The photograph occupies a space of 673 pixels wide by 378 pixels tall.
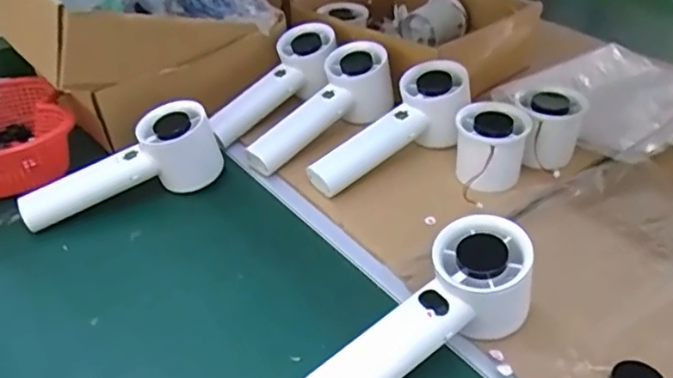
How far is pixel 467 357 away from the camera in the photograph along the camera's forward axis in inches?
13.93

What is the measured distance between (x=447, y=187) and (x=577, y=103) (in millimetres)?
125

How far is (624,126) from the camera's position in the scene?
52.8 centimetres

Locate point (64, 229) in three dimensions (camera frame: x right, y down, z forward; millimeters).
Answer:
(-213, 32, 473)

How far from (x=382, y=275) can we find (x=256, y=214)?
15.3cm

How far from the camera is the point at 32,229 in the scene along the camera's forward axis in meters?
0.463

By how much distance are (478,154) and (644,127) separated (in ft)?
0.575

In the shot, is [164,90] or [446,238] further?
[164,90]

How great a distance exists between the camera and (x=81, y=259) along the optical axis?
467 millimetres

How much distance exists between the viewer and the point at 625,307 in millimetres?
383

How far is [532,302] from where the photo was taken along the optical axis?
0.376 metres

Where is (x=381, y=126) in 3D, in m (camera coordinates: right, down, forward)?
(0.037, -0.052, 0.500)

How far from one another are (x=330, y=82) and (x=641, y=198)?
0.903 feet

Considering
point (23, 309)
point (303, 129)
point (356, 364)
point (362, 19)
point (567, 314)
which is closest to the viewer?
point (356, 364)

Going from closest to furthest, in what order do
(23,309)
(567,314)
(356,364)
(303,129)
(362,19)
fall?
(356,364)
(567,314)
(23,309)
(303,129)
(362,19)

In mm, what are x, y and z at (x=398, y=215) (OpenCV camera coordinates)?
(48, 20, 461)

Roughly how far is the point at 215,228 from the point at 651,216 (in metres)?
0.349

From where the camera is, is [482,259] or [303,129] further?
[303,129]

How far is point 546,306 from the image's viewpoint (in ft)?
1.233

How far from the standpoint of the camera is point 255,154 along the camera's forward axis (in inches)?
20.18

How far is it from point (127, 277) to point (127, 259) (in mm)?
14

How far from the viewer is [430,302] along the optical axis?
351 millimetres

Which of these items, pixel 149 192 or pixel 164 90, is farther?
pixel 164 90
